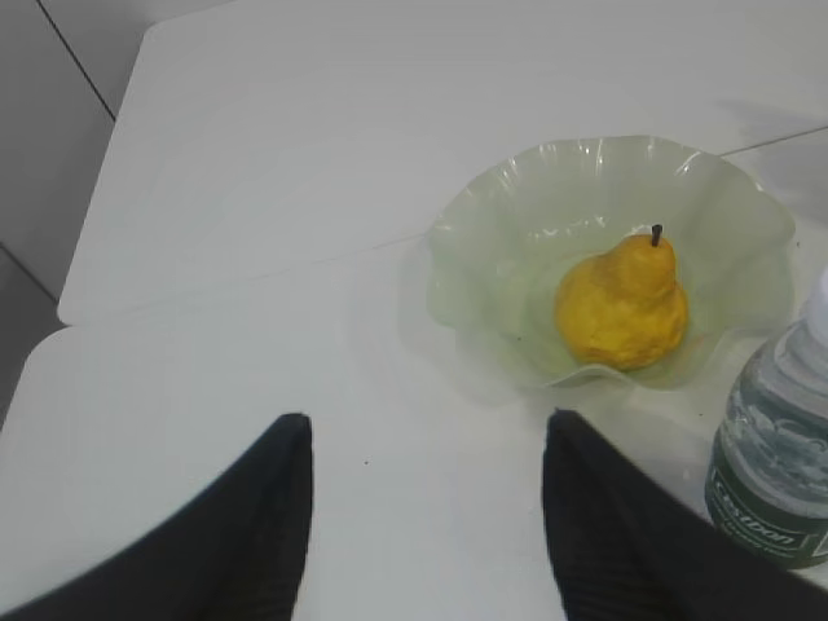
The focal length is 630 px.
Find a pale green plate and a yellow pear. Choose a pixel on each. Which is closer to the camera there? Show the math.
Pale green plate: at (559, 203), depth ≈ 46.9 cm
Yellow pear: at (622, 300), depth ≈ 34.6 cm
Compare the depths: 34.6 < 46.9
Closer to the camera: yellow pear
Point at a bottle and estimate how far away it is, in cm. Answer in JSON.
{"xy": [766, 485], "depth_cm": 23.9}
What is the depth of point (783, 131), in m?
0.508
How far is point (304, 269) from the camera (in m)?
0.510
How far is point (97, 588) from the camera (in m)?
0.066
